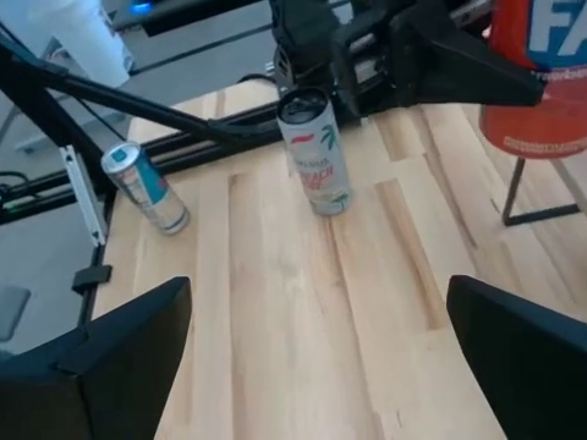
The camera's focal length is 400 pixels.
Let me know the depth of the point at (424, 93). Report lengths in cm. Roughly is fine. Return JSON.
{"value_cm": 24}
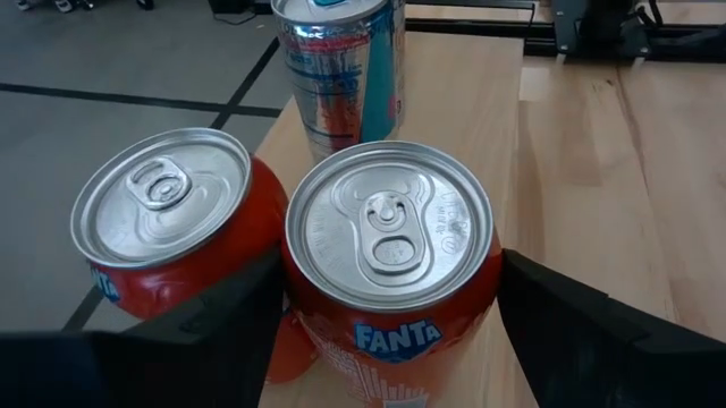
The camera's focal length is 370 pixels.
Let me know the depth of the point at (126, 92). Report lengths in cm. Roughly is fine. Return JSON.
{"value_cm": 208}
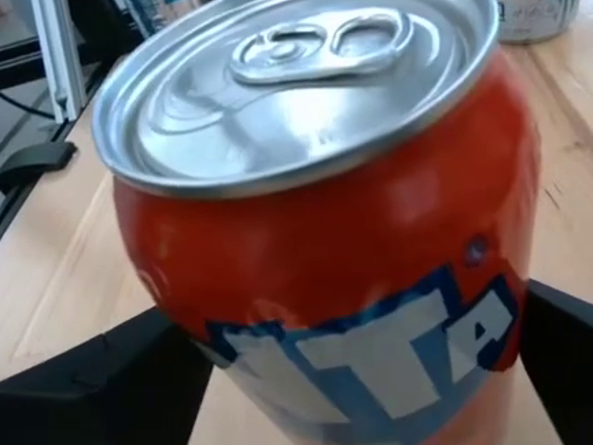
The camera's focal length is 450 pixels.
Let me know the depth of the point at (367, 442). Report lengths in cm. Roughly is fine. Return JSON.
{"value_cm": 8}
